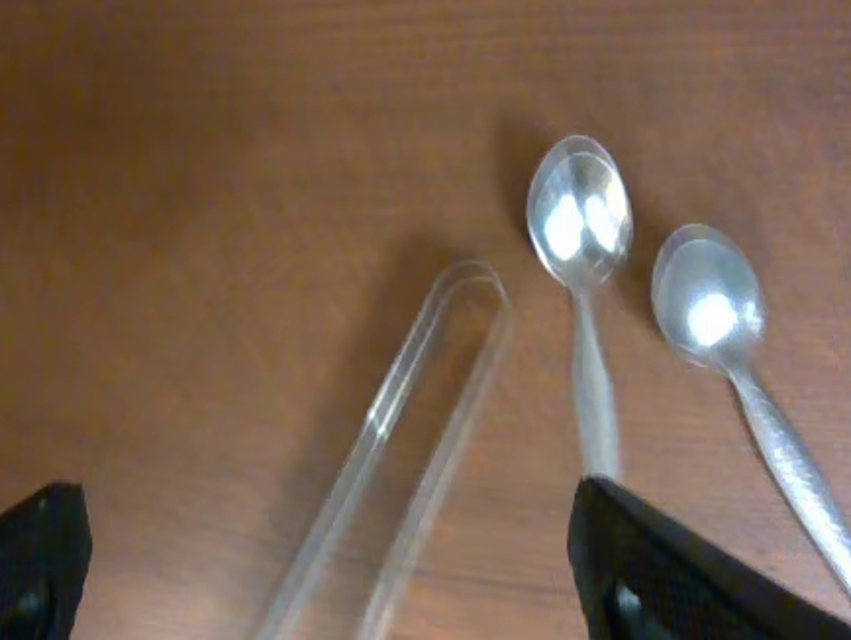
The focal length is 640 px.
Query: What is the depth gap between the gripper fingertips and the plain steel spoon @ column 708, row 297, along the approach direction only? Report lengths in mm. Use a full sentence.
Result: The axial distance from the jaws to the plain steel spoon @ column 708, row 297 is 81 mm.
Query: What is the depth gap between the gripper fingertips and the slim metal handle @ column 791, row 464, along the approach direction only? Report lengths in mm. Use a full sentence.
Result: The axial distance from the jaws to the slim metal handle @ column 791, row 464 is 73 mm.
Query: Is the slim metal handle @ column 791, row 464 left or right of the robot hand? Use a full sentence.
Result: To line up with the slim metal handle @ column 791, row 464, the gripper must shift right.
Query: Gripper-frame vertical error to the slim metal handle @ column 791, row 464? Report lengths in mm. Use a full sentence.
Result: For the arm to point straight at the slim metal handle @ column 791, row 464, its up/down shift in gripper coordinates is 55 mm down.
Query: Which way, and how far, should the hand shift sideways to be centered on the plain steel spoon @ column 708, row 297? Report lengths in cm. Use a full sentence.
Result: The left/right displacement of the plain steel spoon @ column 708, row 297 relative to the tool tip is 10.1 cm right.
